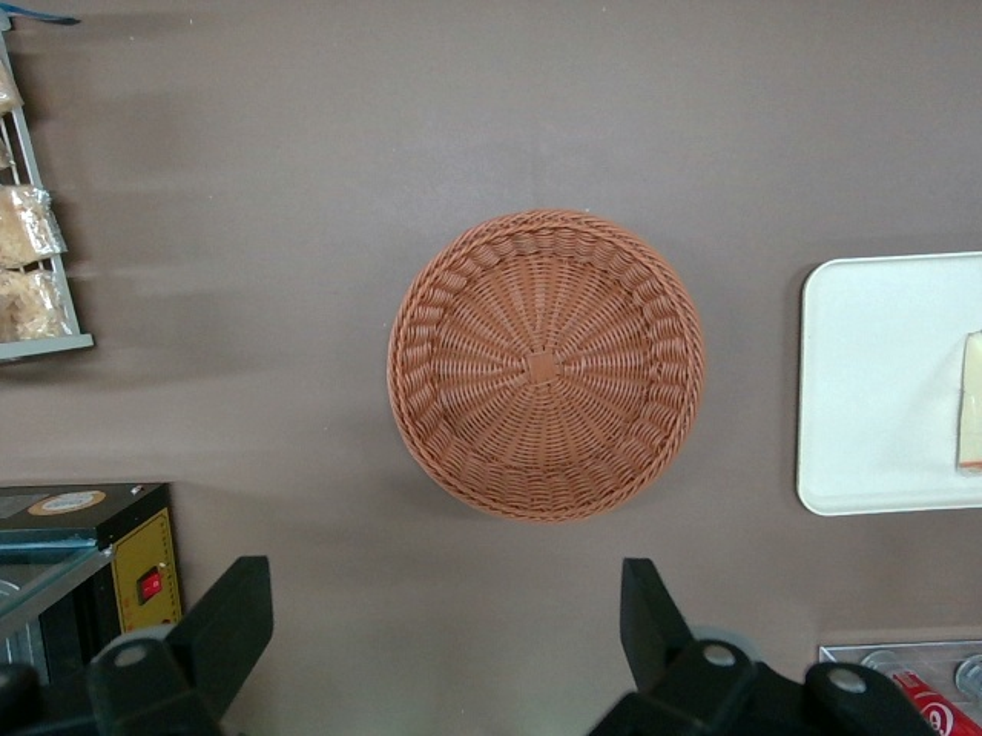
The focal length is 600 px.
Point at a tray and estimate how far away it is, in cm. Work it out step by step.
Pixel: (887, 322)
Edges: (889, 258), (889, 511)
Span in pixels = 511 - 258 = 253 px
True span ≈ 26.4 cm
Depth = focal length × true span / span in pixels = 600 × 26.4 / 253 = 62.6 cm
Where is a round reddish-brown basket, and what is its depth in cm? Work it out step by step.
Pixel: (547, 344)
Edges: (388, 365), (703, 365)
Span in pixels = 703 - 388 = 315 px
True span ≈ 28.8 cm
Depth = focal length × true span / span in pixels = 600 × 28.8 / 315 = 54.9 cm
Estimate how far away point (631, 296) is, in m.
0.575
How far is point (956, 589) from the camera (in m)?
0.642
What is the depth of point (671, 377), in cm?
56.6
